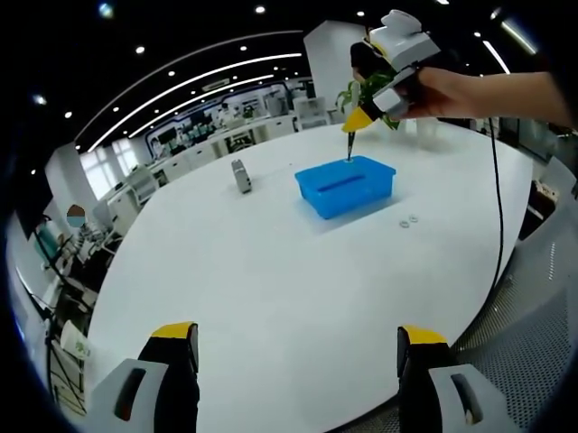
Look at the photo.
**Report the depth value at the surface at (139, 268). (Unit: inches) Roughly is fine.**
13 in

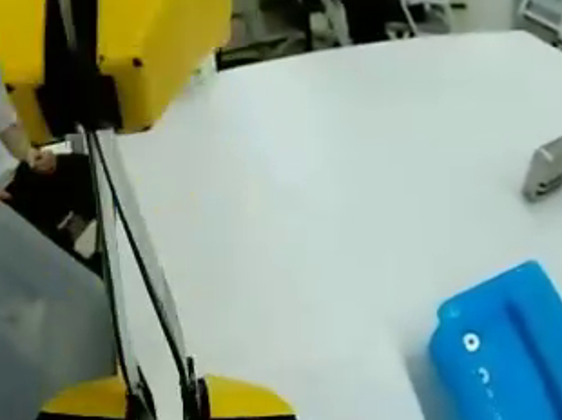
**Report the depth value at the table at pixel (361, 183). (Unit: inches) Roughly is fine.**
18 in

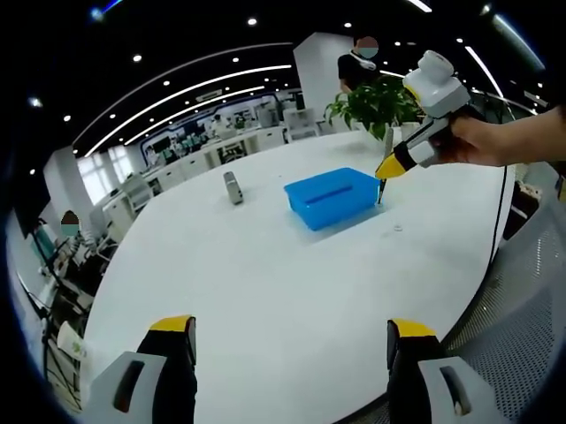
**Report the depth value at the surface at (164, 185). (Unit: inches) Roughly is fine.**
85 in

